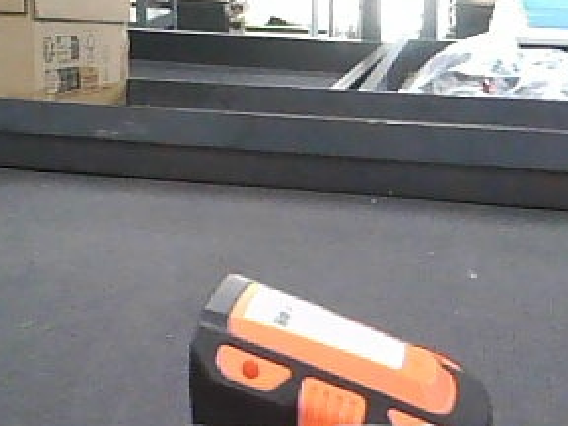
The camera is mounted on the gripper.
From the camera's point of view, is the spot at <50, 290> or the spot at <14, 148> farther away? The spot at <14, 148>.
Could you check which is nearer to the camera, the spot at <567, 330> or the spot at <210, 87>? The spot at <567, 330>.
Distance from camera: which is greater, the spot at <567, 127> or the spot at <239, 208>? The spot at <567, 127>.
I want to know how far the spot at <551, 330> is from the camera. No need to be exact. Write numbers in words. Seventy-one centimetres.
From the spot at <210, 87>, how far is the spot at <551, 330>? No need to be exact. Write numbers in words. Seventy-five centimetres.
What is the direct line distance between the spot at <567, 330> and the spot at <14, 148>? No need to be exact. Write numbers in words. Sixty-four centimetres.
